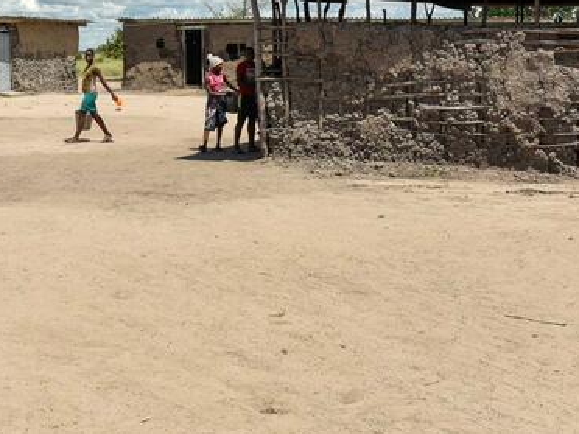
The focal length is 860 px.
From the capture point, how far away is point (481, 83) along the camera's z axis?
1191 cm

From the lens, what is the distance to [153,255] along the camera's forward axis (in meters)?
7.57

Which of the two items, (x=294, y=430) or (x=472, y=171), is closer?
(x=294, y=430)

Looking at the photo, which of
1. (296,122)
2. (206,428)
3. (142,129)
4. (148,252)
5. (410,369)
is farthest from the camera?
(142,129)

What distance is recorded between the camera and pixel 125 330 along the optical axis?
18.6 ft

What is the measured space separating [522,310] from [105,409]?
10.9 ft

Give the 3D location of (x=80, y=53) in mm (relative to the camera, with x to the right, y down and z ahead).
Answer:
(-8172, -6380, 32552)

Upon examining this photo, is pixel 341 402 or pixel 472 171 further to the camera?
pixel 472 171

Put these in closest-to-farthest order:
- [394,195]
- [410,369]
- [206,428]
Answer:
[206,428]
[410,369]
[394,195]

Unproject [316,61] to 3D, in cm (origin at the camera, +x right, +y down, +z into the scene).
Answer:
(39, -228, 1252)

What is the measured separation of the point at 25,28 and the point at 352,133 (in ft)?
67.5

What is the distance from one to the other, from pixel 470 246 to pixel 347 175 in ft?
14.0

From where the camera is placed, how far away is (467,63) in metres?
11.9

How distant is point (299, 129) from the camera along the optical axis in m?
12.8

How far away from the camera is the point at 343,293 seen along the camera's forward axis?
6.72 meters

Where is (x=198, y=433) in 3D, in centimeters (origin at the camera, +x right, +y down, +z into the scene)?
(-46, 106, 431)

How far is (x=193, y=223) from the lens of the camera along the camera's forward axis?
29.4 ft

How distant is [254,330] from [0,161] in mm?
8891

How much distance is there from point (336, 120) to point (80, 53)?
2239 cm

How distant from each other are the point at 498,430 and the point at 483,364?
90cm

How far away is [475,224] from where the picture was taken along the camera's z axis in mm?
9185

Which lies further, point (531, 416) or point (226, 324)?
point (226, 324)

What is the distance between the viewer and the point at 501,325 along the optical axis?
6.13 m
